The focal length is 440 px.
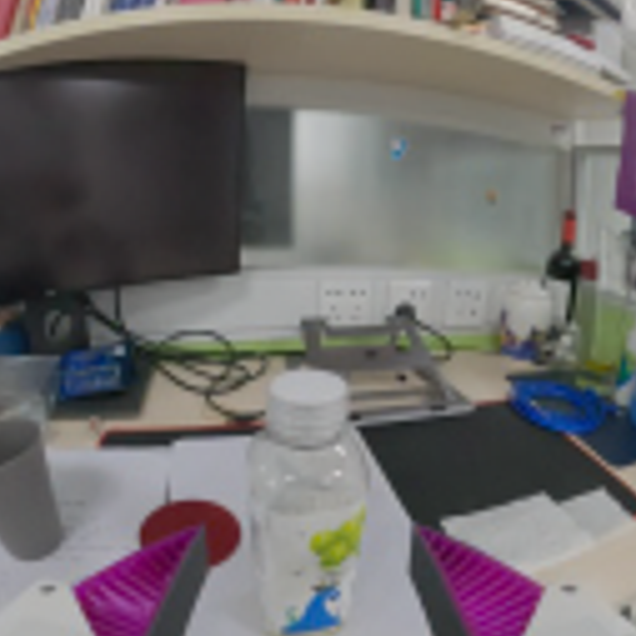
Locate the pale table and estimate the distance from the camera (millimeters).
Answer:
(593, 563), 281 millimeters

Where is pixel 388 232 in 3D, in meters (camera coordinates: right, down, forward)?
(0.122, -0.149, 0.746)

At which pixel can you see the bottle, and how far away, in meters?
(312, 503), 0.179 meters

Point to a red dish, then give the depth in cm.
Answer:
(177,513), 34.8 cm

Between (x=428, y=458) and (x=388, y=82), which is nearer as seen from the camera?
(x=428, y=458)

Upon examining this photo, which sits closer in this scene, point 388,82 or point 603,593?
point 603,593

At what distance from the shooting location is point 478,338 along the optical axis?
2.664 feet

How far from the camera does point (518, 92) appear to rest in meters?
0.58

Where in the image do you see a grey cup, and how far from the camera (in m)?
(7, 483), 0.234 m

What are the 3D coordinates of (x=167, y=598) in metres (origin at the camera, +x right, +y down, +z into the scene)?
(-0.038, 0.070, 0.089)

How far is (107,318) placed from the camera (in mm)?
621

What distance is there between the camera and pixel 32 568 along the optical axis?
0.836ft

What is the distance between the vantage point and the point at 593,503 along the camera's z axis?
0.36 metres

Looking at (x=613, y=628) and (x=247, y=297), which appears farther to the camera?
(x=247, y=297)

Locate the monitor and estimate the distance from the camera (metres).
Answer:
(57, 182), 0.480 metres

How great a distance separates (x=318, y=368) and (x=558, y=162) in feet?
2.13

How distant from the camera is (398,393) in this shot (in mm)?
605

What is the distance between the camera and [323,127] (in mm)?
672

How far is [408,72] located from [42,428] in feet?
2.30

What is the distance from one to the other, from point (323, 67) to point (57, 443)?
0.64 metres

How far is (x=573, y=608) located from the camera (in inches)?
2.82

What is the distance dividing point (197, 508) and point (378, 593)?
0.18 metres
